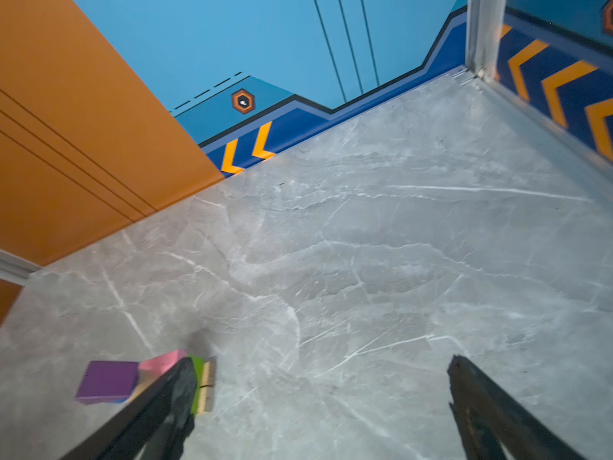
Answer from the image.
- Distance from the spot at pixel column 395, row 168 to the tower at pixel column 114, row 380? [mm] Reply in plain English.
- The distance of the tower at pixel column 114, row 380 from the spot at pixel column 395, row 168 is about 424mm.
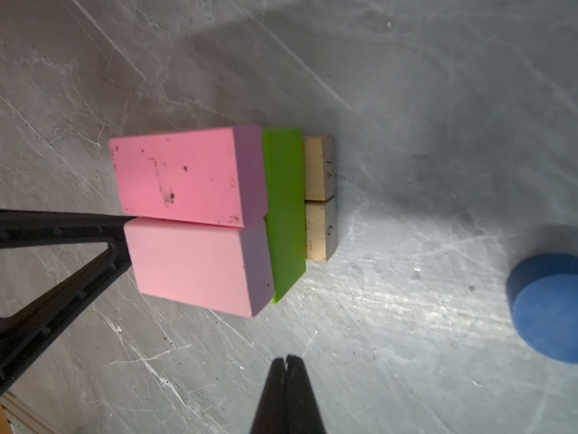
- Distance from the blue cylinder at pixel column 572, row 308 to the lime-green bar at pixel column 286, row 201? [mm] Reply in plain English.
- The distance of the lime-green bar at pixel column 286, row 201 from the blue cylinder at pixel column 572, row 308 is about 98mm.
